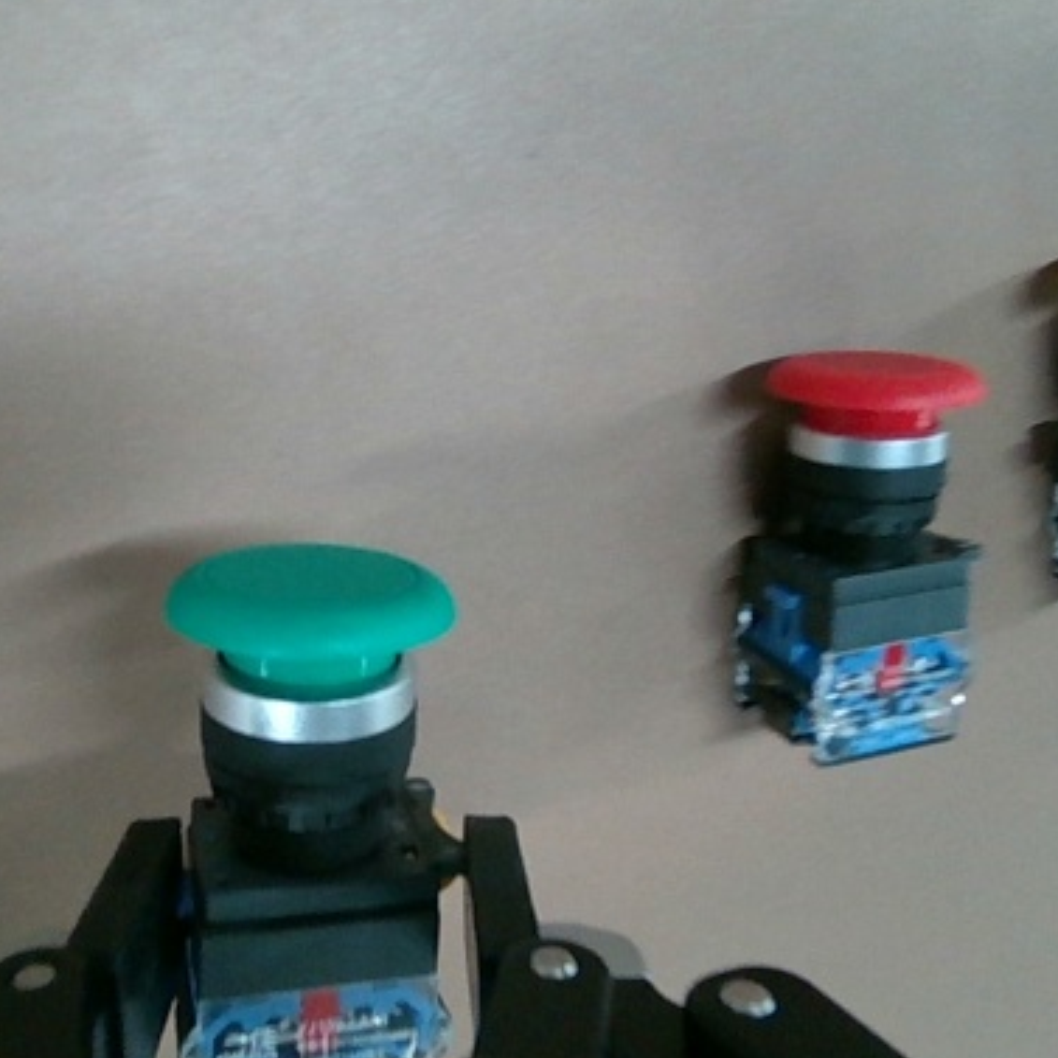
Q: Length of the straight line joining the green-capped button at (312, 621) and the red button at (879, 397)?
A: approx. 0.117 meters
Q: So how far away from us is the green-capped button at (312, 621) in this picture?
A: approx. 0.133 meters
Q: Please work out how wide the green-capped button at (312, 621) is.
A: approx. 0.036 meters
